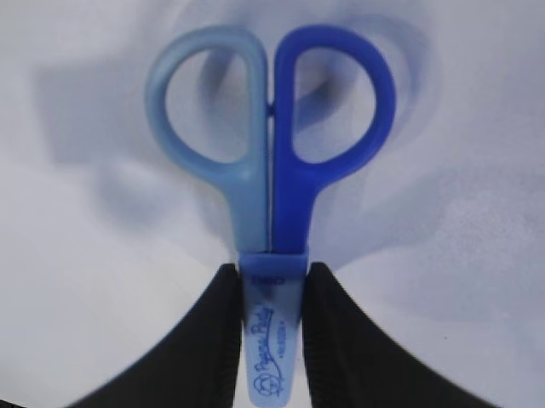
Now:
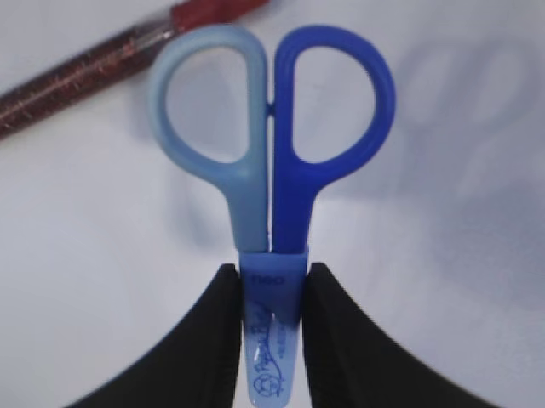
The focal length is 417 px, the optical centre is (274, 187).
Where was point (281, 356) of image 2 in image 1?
moved
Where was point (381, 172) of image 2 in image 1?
[441, 98]
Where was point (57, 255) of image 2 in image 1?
out of view
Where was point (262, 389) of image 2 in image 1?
moved
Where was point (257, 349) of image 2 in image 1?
moved
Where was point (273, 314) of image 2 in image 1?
moved
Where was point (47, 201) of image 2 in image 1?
out of view
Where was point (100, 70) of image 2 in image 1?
out of view
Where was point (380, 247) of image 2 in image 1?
[426, 214]
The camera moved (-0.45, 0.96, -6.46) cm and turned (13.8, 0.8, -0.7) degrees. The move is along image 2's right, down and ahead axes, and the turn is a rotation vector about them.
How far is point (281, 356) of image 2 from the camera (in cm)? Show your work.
Same point in image 1: it moved, so can't triangulate
Depth ≈ 12.3 cm
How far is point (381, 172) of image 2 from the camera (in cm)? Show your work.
Same point in image 1: (441, 98)
Lens distortion: small
Corrected for the turn = (441, 98) rotated by (-13.8, -0.8, 0.7) degrees = (431, 202)
Parallax in x = 431 − 381 = 50 px
Pixels from centre = 431 − 274 = 157 px
Depth = (focal length × move right − pixels from centre × move ahead) ÷ parallax = (417 × (-0.45) − 157 × (-6.46)) ÷ 50 = (-187.65 − (-1014.22)) ÷ 50 = 826.57 ÷ 50 = 16.5 cm
